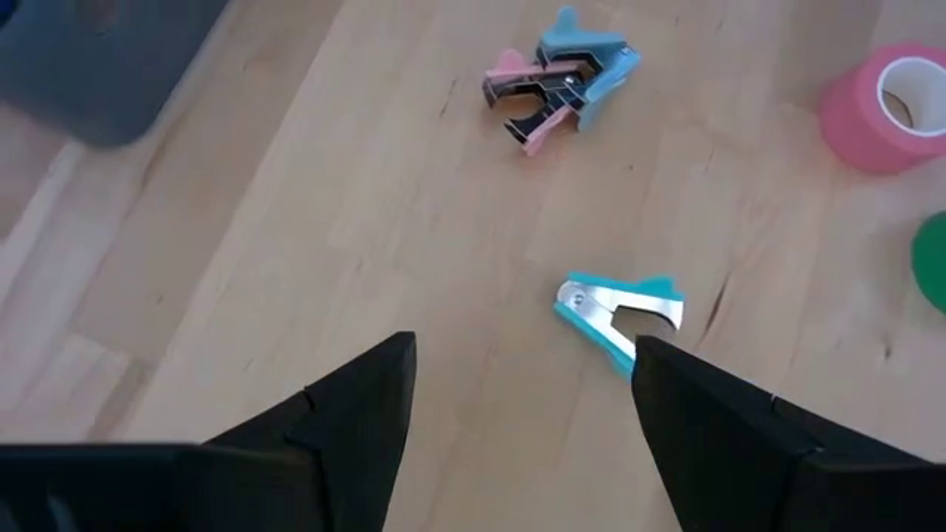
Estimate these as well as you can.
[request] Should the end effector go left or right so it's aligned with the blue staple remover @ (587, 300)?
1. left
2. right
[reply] 2
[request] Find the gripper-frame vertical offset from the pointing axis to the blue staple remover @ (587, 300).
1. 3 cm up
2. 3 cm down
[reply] 2
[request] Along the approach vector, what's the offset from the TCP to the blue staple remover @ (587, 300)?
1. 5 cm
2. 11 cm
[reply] 2
